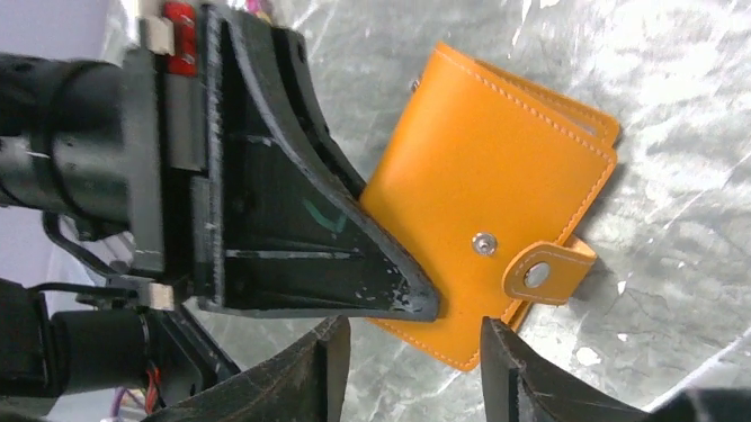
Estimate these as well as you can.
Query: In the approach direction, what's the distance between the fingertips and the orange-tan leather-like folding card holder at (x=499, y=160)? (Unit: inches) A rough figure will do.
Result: around 2in
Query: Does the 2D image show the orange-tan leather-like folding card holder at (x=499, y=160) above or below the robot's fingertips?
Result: above
